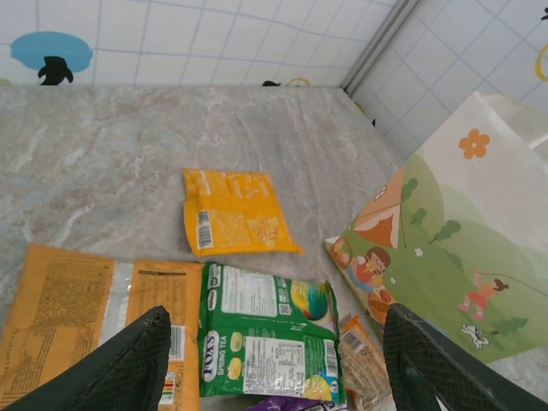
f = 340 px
Operator: Point [279, 145] is it farther from camera than point [513, 108]?
Robot: yes
Operator: the green packet seen at [270, 338] or point [98, 366] nearer to camera
Robot: point [98, 366]
Operator: I need the actual distance from the green packet seen at [270, 338] to point [279, 145], not the on-screen one. Use millimeters. Just the number.
Robot: 333
Operator: I need the actual distance from point [265, 54] to point [98, 366], not the on-screen one. Use millimeters. Just the number.
Robot: 645
Operator: Give the depth of point [265, 54] relative to the camera. Use millimeters. Just the number.
Robot: 624
